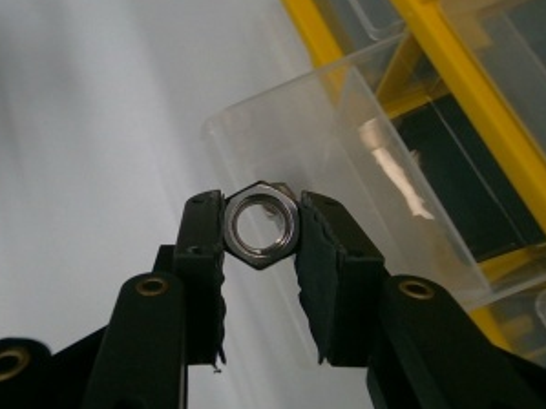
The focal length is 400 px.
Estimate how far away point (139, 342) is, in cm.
5.6
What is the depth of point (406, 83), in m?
0.235
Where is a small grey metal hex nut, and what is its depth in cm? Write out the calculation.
Pixel: (271, 196)
Endpoints: (261, 181), (261, 269)
Apparent size = 269 - 181 = 88 px
Actual size ≈ 2.1 cm
Depth = focal length * actual size / apparent size = 400 * 2.1 / 88 = 9.5 cm
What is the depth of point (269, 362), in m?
0.245
